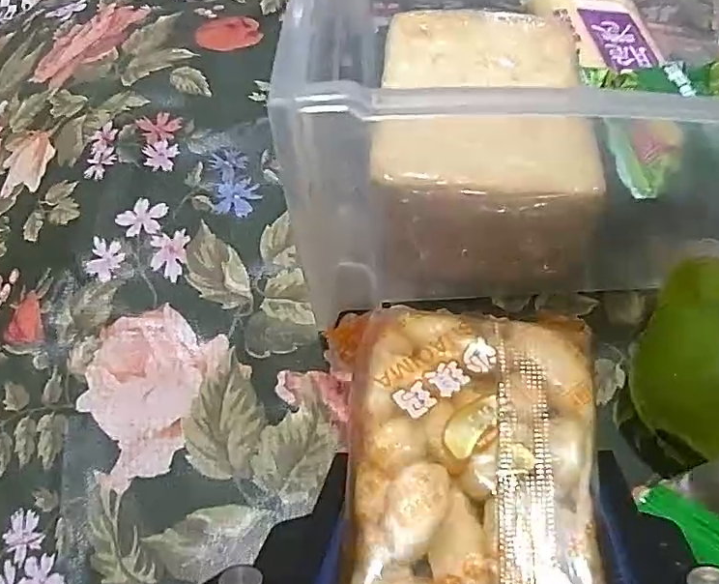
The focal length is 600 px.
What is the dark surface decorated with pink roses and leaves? It is a floral-patterned cloth or covering.
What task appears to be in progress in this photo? Placing packaged food into a box
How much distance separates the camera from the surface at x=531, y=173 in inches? Roughly 4.4 inches
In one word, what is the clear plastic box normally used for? Storage
